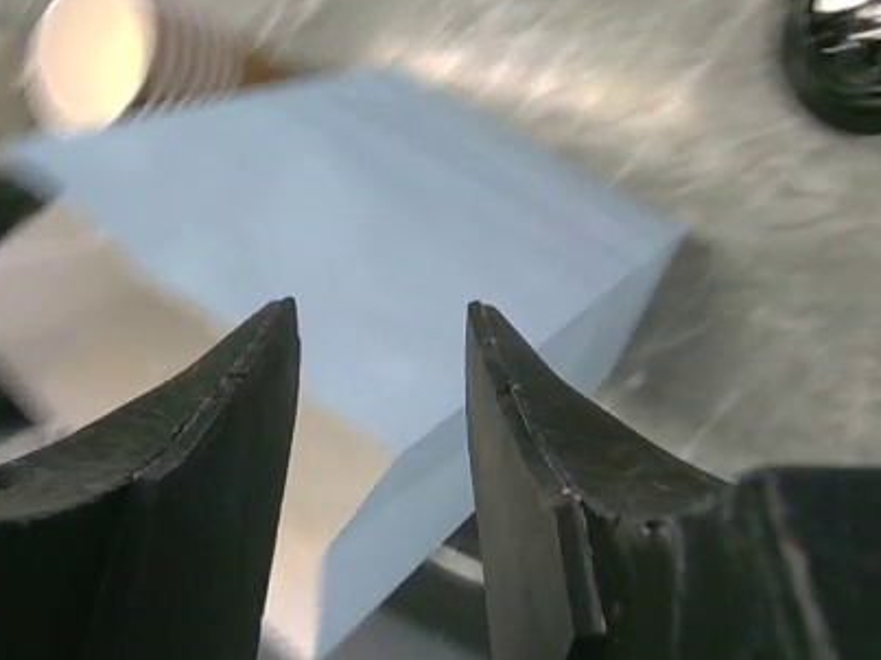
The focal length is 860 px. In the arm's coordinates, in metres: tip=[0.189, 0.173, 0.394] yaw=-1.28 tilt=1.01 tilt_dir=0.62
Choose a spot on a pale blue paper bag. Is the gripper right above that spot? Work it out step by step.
Pale blue paper bag: at (359, 195)
Going straight down, the gripper lands at: (720, 283)
Error right in the image: about -0.128 m
Error up in the image: about 0.042 m
Image right, in the arm's axes = (cos(yaw), sin(yaw)) = (cos(-1.28), sin(-1.28)) = (0.287, -0.958)
Image up, in the arm's axes = (-sin(yaw), cos(yaw)) = (0.958, 0.287)
Move = error right * image right + error up * image up = -0.128 * (0.287, -0.958) + 0.042 * (0.958, 0.287) = (0.004, 0.135) m
New position = tip + move = (0.189, 0.173) + (0.004, 0.135) = (0.193, 0.308) m
Length of the move = sqrt(0.004^2 + 0.135^2) = 0.135 m
Lined up (within 0.02 m)? 0.135 >= 0.02, so no
